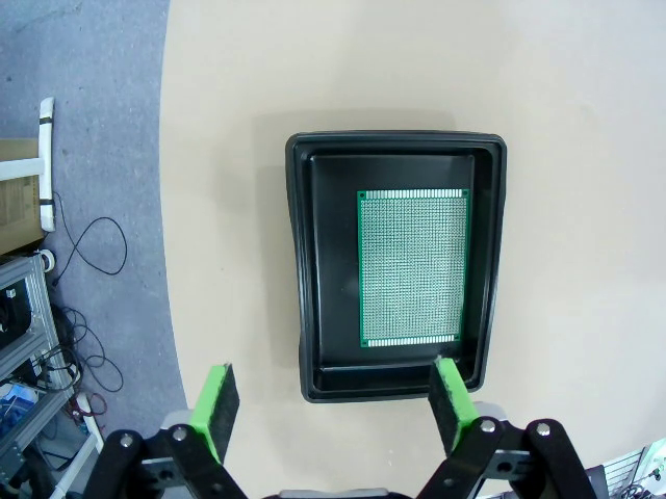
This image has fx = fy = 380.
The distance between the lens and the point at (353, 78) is 230 mm.
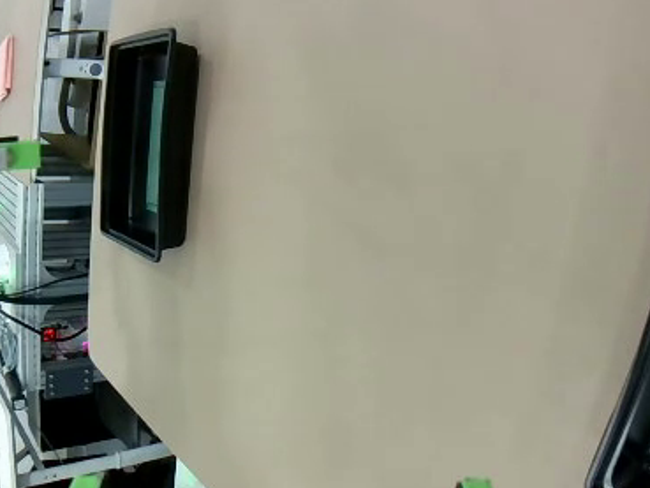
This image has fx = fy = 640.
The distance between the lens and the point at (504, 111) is 286 mm.
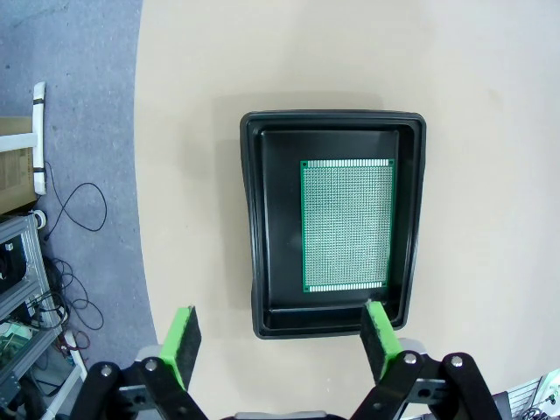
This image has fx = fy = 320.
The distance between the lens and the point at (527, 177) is 258 mm.
